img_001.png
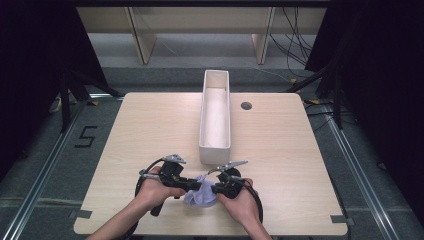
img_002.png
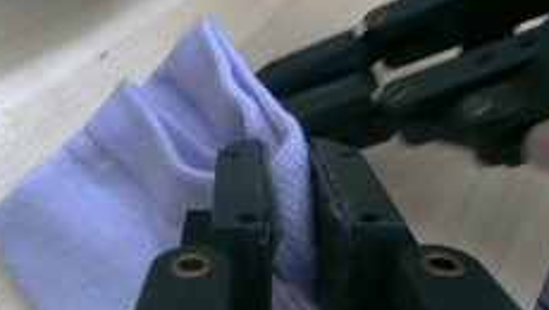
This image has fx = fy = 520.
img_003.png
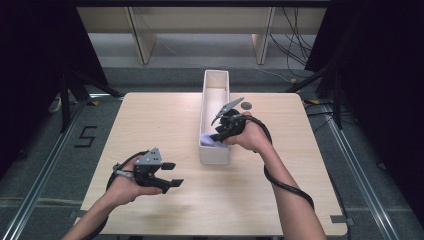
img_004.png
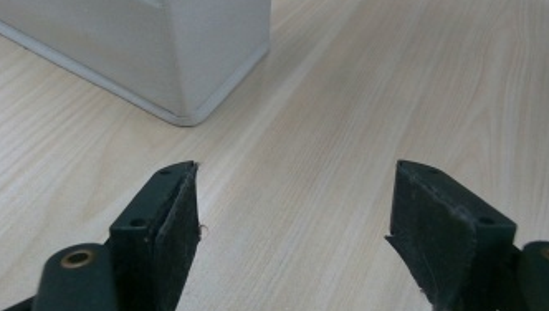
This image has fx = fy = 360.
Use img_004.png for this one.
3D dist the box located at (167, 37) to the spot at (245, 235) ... 109 mm
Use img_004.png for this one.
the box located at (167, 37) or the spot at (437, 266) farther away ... the box located at (167, 37)
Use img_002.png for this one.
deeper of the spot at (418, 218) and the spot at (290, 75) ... the spot at (418, 218)
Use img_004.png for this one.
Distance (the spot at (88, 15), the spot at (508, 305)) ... 216 mm
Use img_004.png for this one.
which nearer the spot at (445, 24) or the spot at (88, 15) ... the spot at (88, 15)
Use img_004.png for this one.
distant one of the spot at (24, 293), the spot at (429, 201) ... the spot at (24, 293)
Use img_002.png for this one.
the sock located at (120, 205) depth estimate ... 149 mm
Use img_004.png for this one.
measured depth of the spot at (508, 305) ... 69 mm
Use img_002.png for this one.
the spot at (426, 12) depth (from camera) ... 161 mm
